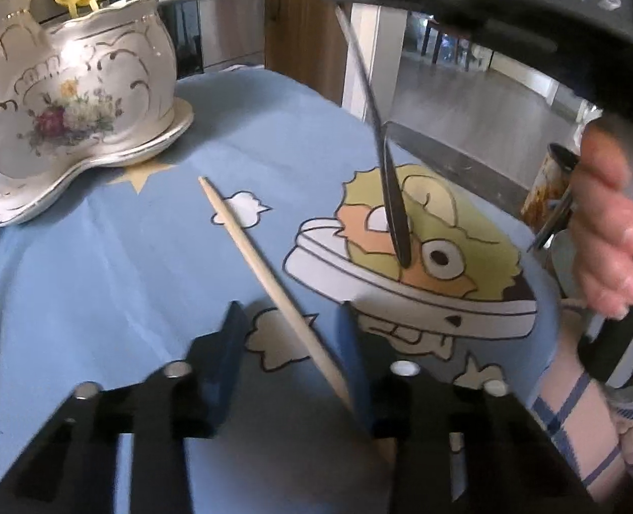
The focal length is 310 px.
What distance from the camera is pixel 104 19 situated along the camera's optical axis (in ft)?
0.324

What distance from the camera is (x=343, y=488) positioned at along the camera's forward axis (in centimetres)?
8.7

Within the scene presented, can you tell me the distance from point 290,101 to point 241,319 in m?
0.225

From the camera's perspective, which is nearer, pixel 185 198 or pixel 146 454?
pixel 146 454

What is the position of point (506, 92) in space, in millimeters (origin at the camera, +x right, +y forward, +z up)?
(1886, 2262, 1524)

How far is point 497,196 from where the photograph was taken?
1.114 metres

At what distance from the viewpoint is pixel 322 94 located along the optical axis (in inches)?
39.42

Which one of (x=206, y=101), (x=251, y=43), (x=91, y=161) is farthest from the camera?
(x=251, y=43)

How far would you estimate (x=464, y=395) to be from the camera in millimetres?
70

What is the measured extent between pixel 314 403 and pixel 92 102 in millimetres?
192

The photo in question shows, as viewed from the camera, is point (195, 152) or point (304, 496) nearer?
point (304, 496)

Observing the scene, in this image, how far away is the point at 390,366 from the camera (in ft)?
0.267

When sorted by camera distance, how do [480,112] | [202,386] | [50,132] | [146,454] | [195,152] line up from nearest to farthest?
[146,454] → [202,386] → [50,132] → [195,152] → [480,112]

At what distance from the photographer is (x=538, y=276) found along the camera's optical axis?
0.158m

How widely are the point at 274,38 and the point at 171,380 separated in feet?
2.785

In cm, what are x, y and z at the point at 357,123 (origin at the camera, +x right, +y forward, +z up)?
(3.7, 24.6, 11.3)

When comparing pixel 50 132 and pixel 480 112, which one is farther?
pixel 480 112

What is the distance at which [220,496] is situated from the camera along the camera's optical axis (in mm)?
81

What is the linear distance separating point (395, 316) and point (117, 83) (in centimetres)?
19.3

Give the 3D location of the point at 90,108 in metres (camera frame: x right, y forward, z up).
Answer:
(-0.129, 0.128, 0.085)

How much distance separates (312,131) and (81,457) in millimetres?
242

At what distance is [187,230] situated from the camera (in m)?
0.156

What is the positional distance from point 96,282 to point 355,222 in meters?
0.143
